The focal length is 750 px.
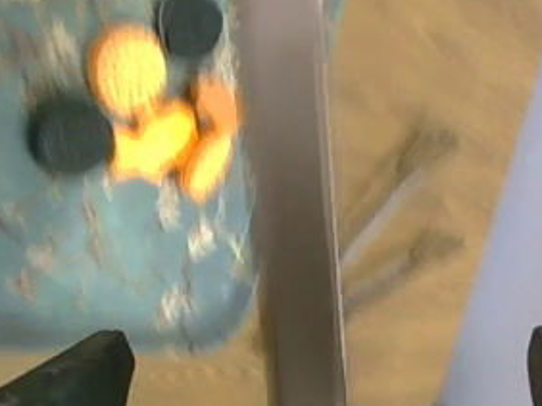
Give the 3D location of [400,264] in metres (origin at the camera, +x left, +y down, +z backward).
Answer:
(-0.130, 0.062, -0.741)

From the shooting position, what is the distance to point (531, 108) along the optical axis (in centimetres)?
90.5

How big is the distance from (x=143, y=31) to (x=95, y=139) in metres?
0.071

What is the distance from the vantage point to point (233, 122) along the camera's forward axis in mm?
478

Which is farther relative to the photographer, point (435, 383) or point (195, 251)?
point (435, 383)

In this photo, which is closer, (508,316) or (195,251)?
(195,251)

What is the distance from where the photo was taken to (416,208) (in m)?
0.742

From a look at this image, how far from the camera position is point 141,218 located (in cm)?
48.3

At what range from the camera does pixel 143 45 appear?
1.437 feet

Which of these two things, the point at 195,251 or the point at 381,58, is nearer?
the point at 195,251

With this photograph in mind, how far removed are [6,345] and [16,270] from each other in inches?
1.64

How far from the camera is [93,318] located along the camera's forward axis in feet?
1.557

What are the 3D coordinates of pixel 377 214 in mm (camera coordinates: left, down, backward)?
(-99, 11, -689)

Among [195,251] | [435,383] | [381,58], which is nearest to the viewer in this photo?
[195,251]

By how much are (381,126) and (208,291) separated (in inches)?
8.93

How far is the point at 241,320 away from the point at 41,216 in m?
0.184

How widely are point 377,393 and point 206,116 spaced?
0.424 meters

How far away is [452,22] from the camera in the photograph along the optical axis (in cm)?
70.8

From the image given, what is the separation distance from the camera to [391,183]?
0.695 m

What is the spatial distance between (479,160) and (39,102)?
1.761ft

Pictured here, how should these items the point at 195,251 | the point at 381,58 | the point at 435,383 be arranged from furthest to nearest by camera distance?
the point at 435,383 → the point at 381,58 → the point at 195,251

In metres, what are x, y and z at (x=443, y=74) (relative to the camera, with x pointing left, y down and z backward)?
(-0.166, -0.123, -0.719)

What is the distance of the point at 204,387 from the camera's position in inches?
22.59
